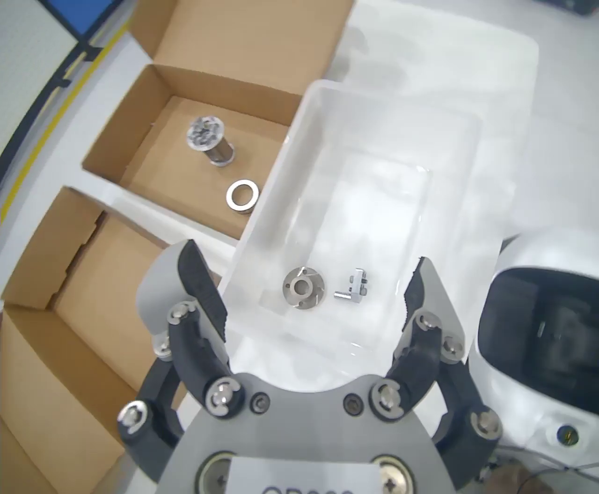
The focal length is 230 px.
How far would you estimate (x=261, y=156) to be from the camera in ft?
1.126

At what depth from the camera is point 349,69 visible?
346mm

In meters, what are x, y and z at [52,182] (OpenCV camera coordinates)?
(-0.492, -0.135, 0.418)

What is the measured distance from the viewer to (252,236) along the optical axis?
241 mm

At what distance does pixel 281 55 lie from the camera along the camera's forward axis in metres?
0.281

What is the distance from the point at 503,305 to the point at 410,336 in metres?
0.615

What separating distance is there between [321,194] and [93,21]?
1782 millimetres

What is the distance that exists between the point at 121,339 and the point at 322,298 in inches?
11.74

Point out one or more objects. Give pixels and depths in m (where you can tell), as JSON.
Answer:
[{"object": "flat metal ring", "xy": [243, 196]}, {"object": "white worktop", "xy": [444, 60], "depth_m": 0.331}, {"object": "round flanged hub", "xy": [303, 287], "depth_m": 0.295}, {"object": "small L-shaped bracket", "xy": [355, 287], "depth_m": 0.283}]

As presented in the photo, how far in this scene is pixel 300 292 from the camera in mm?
294

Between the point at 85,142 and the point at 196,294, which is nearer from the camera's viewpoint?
the point at 196,294

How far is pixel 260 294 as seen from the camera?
30.5 centimetres

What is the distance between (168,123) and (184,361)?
17.41 inches

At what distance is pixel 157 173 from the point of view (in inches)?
14.45

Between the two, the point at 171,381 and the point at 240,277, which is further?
the point at 240,277

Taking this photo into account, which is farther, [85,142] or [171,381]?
[85,142]

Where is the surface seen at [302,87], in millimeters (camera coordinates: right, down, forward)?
(9, -203, 274)

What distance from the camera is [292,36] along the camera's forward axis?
27.8 centimetres
